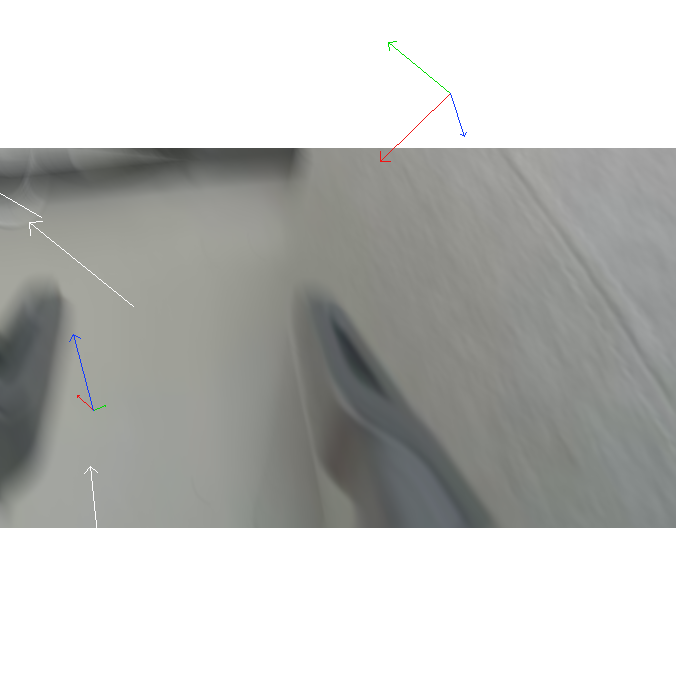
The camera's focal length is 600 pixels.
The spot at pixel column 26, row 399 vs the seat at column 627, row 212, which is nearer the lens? spot at pixel column 26, row 399
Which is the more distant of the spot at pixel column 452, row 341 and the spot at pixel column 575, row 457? spot at pixel column 452, row 341
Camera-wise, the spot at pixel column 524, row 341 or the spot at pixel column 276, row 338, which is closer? spot at pixel column 524, row 341
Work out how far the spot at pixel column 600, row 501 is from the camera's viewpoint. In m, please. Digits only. 0.15
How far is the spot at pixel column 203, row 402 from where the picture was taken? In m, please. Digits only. 0.52
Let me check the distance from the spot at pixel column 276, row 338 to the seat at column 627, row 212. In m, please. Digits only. 0.42
